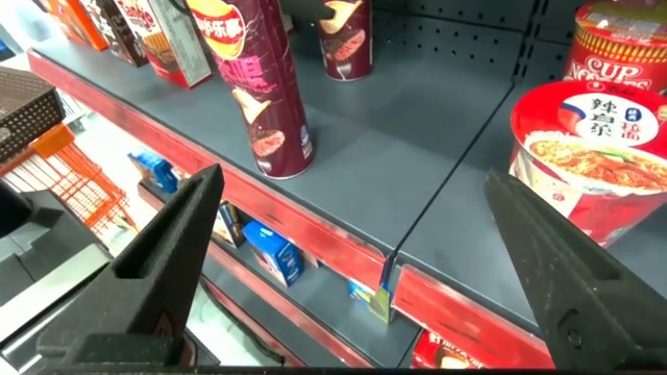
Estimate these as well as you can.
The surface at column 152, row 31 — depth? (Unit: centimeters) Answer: 45.6 cm
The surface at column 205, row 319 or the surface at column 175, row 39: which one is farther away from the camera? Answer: the surface at column 205, row 319
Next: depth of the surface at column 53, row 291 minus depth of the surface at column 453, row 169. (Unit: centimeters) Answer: 9.3 cm
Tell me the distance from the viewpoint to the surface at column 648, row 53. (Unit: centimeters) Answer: 25.8 cm
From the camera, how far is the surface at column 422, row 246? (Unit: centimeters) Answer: 28.0 cm
